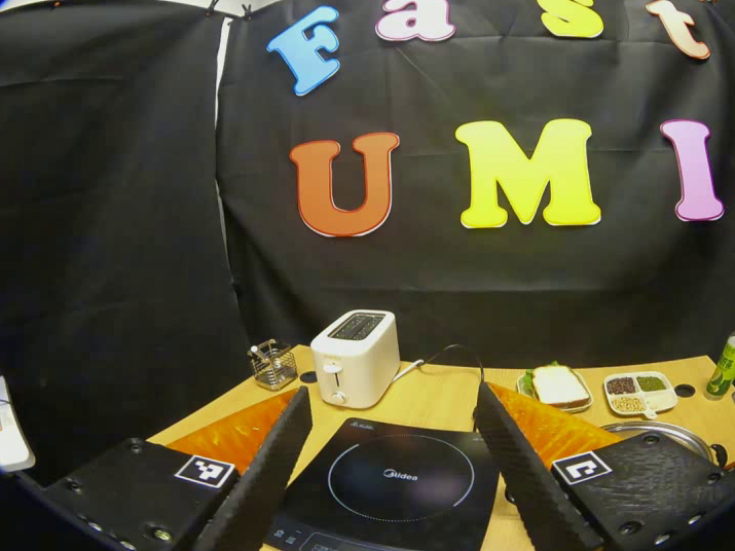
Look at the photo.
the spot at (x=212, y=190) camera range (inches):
33.6
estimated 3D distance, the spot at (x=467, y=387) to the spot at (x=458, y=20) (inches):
40.1
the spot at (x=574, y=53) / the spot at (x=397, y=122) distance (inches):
20.3
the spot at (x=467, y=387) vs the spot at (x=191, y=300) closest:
spot at (x=467, y=387)
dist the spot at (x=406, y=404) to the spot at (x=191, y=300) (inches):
26.0
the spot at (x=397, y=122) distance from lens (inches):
28.4
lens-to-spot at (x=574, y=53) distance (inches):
19.7
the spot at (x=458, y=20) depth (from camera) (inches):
22.5
